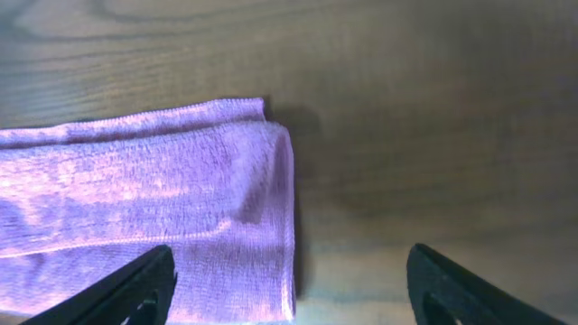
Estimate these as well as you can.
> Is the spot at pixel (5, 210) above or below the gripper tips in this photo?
above
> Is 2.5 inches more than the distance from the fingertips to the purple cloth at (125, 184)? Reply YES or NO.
NO
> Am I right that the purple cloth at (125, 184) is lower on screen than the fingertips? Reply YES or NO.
NO
